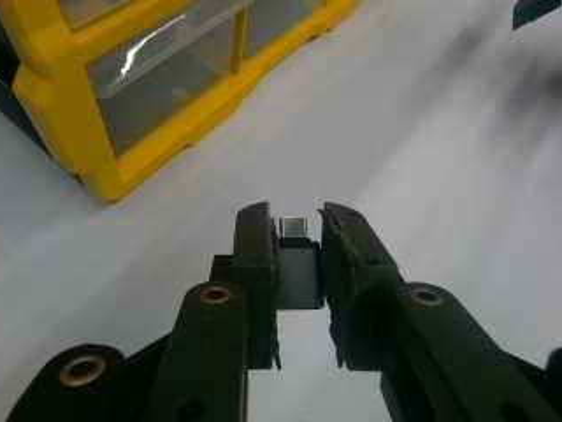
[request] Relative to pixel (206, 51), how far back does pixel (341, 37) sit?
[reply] 13.4 centimeters
